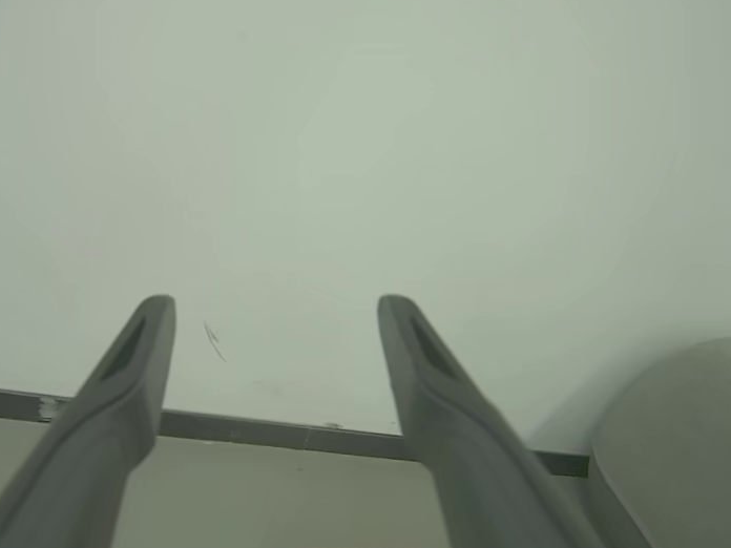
How much distance separates the camera from pixel (388, 1)? Report lengths in cm. Roughly is fine.

44

Work out whether pixel (390, 168) or pixel (293, 46) is the more distant one.

pixel (390, 168)

Depth reading at pixel (115, 218)? Report lengths in cm. Roughly is fine.

51

I'd like to know the distance between pixel (479, 241) and pixel (388, 1). Report lengths in cm. Roughly is fine.

28

What is the true 3D distance from pixel (293, 46) to pixel (319, 146)? Report lengths in cm. Roughly is fine.

10

